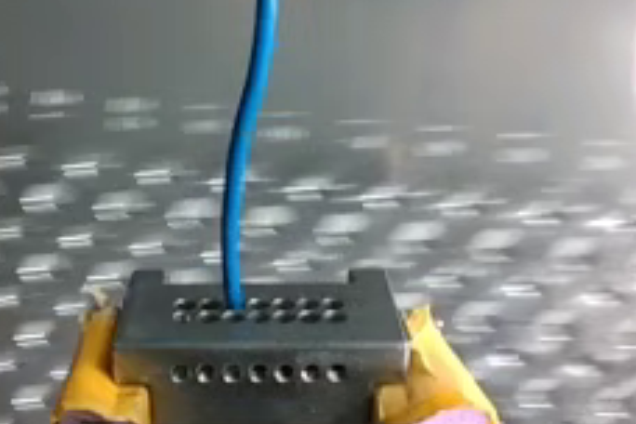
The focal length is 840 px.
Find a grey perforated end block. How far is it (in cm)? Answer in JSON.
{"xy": [283, 361], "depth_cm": 12.9}
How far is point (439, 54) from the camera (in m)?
0.204
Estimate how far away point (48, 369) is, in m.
0.241
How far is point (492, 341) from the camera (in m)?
0.224
